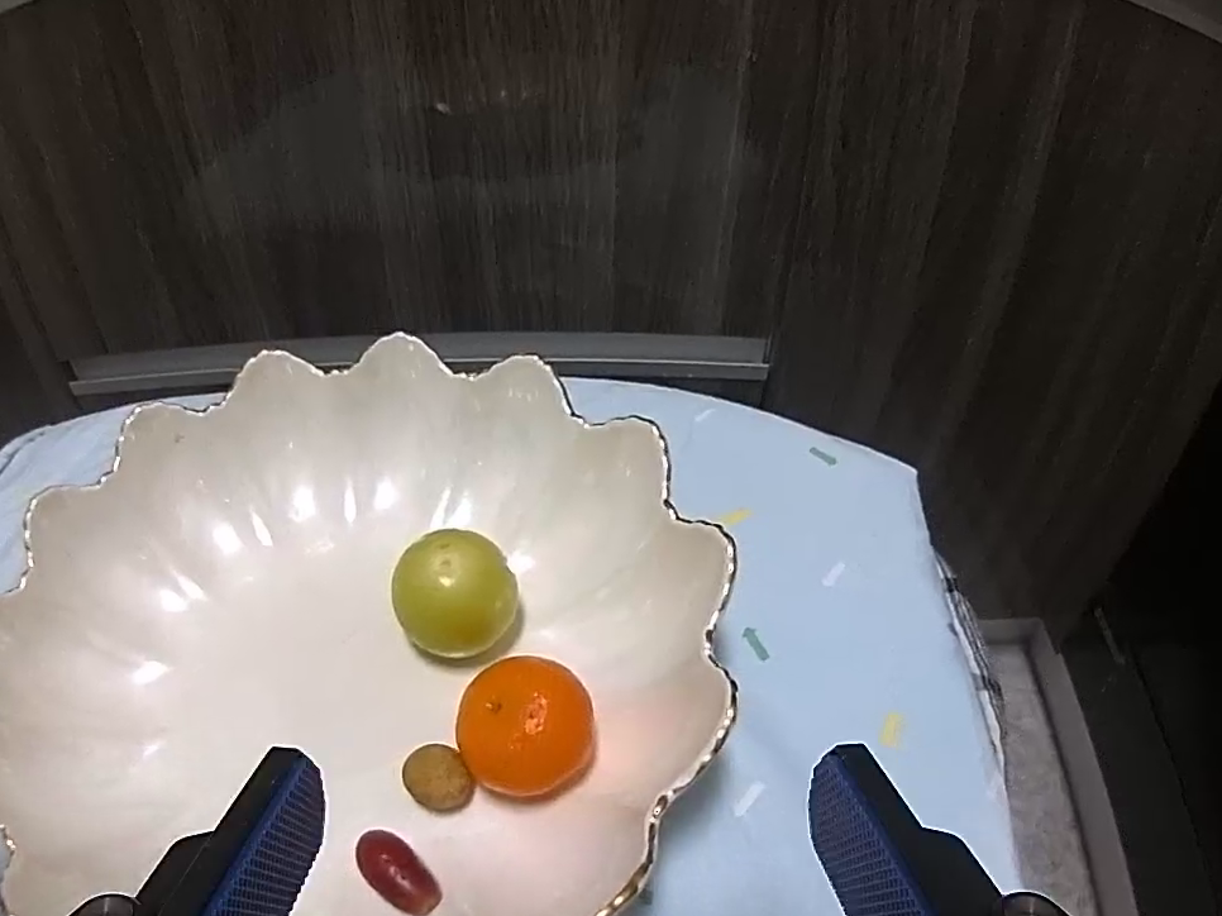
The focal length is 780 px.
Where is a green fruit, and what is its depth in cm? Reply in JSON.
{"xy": [454, 594], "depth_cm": 27.8}
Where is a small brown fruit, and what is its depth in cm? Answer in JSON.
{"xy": [438, 777], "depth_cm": 24.9}
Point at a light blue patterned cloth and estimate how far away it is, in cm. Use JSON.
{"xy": [808, 638], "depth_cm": 30.7}
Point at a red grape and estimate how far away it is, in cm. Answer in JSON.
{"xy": [397, 872], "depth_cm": 22.9}
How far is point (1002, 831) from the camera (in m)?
0.239
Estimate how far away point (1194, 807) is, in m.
0.488
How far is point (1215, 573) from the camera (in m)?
0.490
